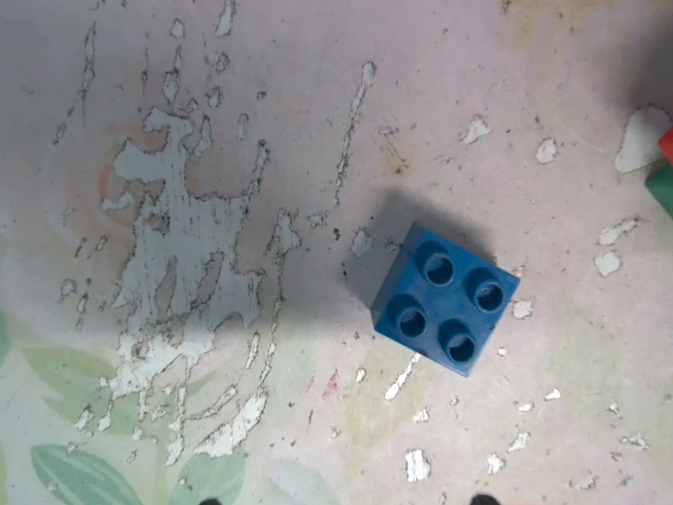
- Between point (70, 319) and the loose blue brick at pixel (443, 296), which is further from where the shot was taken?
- point (70, 319)
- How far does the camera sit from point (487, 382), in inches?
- 5.9 inches
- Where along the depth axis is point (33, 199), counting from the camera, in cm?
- 14.1 centimeters
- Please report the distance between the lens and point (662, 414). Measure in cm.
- 15.1 centimeters
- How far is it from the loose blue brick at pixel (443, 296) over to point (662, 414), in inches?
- 3.8 inches
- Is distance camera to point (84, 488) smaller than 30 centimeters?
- yep
